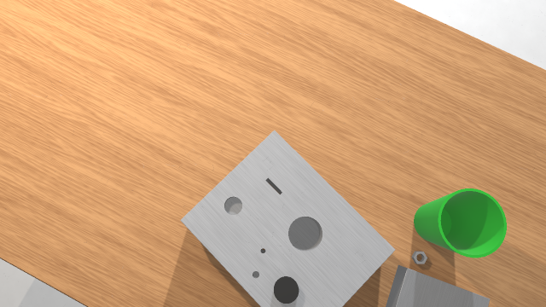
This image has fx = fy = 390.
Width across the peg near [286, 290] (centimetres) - 3 cm
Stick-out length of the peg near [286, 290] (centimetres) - 1 cm
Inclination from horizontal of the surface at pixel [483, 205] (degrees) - 84°
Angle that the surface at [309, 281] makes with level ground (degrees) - 0°
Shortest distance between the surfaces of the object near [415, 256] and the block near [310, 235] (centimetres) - 4 cm
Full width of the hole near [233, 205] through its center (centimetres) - 2 cm
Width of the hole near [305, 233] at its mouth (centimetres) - 4 cm
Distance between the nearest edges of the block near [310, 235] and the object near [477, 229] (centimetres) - 5 cm
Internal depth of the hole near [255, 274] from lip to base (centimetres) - 1 cm
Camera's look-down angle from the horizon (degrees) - 80°
